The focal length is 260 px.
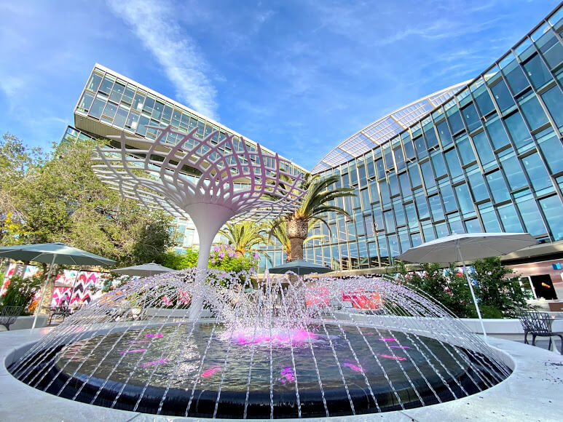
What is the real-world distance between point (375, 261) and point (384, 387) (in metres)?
27.8

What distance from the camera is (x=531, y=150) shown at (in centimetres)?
1794

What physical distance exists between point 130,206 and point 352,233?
24.7 m

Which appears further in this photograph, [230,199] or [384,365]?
[230,199]

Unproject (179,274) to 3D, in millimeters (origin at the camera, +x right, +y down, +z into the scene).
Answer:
(-3800, 2375, 9508)

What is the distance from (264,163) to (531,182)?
20.1 m

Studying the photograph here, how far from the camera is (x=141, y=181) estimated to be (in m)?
9.70

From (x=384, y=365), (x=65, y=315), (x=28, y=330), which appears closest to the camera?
(x=384, y=365)

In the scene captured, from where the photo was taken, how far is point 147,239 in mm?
15180

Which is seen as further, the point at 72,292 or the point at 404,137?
the point at 404,137

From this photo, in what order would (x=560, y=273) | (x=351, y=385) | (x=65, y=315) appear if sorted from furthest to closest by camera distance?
(x=560, y=273) > (x=65, y=315) > (x=351, y=385)

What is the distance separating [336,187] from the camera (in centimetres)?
3669

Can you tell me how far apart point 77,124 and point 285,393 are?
35842 mm

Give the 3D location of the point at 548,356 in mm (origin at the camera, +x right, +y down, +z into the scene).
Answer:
(4089, 2234, 3902)

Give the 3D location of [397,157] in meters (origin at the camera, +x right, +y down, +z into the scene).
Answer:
(13.43, -6.21, 29.59)

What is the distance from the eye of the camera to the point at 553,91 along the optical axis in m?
17.2

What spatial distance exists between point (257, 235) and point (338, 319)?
13.4 meters

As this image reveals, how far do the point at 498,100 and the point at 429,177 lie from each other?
7.94 m

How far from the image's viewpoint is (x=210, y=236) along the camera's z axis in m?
10.7

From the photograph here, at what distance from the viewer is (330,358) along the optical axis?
434 centimetres

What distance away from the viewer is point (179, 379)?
304 cm

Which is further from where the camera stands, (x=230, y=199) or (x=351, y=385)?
(x=230, y=199)

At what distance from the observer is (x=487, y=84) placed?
849 inches
